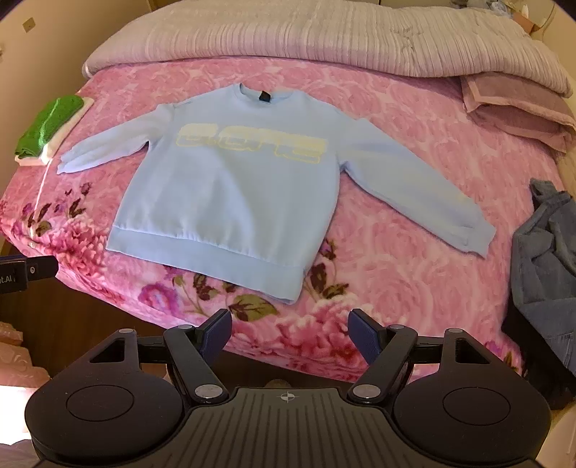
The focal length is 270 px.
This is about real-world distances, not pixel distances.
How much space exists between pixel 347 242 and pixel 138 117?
0.663 m

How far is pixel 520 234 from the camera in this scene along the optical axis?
1.490ft

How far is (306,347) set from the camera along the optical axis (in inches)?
16.08

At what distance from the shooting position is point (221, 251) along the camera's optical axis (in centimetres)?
44.4

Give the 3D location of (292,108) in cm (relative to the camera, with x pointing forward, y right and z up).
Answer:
(61.0, 0.3, 34.5)

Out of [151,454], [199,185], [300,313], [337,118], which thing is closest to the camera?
[151,454]

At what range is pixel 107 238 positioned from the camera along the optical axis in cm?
44.8

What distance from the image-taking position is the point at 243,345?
1.407ft

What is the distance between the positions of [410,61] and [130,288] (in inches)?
38.13

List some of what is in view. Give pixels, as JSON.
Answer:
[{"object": "green cloth", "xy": [47, 130]}, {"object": "denim garment", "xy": [547, 252]}]

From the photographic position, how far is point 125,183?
50.8cm

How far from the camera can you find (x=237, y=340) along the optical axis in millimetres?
426

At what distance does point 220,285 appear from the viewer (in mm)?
438

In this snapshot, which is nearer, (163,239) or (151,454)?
(151,454)

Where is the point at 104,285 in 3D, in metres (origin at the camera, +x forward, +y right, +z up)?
(0.426, -0.365, -0.078)

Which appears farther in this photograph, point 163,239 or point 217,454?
point 163,239

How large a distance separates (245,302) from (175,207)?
225mm

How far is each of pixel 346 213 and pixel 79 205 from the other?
60.5 centimetres
